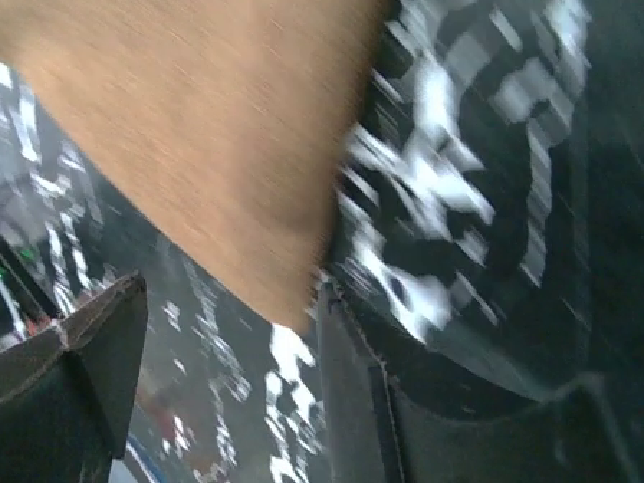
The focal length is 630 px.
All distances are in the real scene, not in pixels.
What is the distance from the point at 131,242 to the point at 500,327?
185 mm

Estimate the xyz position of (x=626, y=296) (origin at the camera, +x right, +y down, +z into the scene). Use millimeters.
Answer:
(54, 10, 117)

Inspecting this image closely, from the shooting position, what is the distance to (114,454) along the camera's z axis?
11.6 centimetres

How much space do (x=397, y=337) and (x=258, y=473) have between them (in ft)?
0.67

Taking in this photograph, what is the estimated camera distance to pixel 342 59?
0.430 ft

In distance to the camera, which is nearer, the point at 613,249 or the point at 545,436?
the point at 545,436

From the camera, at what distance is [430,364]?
92mm

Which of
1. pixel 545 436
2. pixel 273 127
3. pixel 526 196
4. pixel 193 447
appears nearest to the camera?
pixel 545 436

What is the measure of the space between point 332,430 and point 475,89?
7.1 cm

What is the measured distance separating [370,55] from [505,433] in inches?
3.99

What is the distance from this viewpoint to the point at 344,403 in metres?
0.11

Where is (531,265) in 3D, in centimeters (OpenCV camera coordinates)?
(4.1, 0.5, 12.8)

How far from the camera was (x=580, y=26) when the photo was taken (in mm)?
101

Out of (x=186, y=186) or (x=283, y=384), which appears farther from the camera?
(x=283, y=384)

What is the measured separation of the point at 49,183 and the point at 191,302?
0.13 m

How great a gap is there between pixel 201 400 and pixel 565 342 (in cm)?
20.6

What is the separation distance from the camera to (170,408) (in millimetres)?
340

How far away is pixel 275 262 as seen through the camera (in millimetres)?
179

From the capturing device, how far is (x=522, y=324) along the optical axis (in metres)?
0.14

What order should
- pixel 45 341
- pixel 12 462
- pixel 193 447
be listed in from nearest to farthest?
pixel 12 462
pixel 45 341
pixel 193 447

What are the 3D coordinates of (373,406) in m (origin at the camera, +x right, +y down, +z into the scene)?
(0.006, 0.021, 0.083)

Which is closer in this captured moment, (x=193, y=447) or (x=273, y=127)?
(x=273, y=127)

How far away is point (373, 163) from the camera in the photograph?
0.15m
